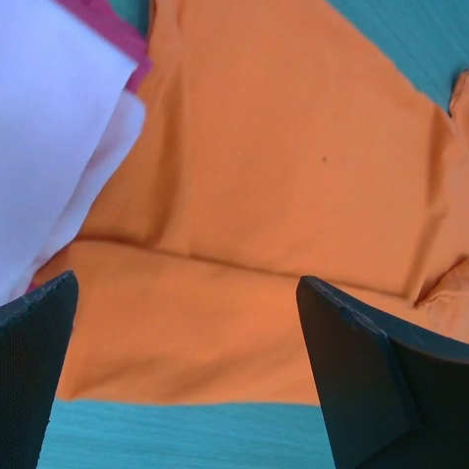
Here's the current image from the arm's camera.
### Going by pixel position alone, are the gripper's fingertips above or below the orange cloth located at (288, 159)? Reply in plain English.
In the photo, the gripper's fingertips are below the orange cloth located at (288, 159).

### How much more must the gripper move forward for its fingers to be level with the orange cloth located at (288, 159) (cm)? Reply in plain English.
The approach depth from the fingertips to the orange cloth is about 15.7 cm.

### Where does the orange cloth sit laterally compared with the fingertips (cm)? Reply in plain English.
Lining my fingers up with the orange cloth takes a sideways move of 7.5 cm right.

